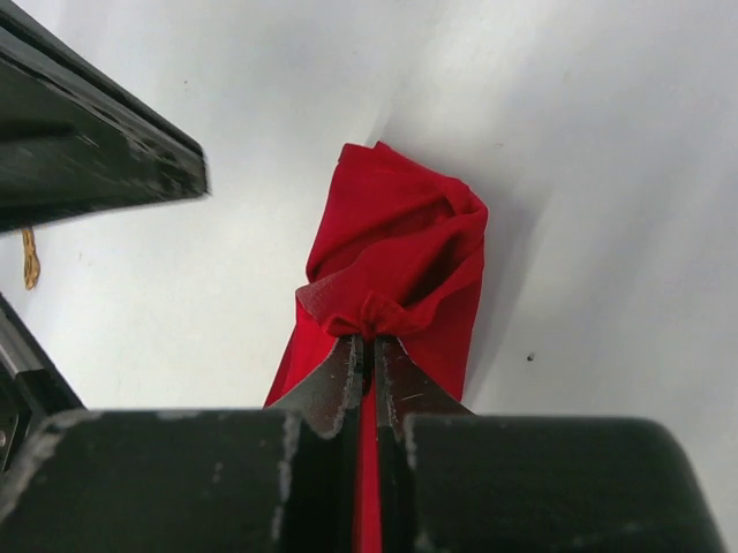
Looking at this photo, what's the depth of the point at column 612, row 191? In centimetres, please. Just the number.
17.0
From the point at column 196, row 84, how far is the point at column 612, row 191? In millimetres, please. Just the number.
251
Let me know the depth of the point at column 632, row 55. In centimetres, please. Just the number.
16.7
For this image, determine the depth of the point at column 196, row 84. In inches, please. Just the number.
11.3
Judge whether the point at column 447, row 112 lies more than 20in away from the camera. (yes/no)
No
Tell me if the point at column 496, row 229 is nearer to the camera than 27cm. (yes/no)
Yes
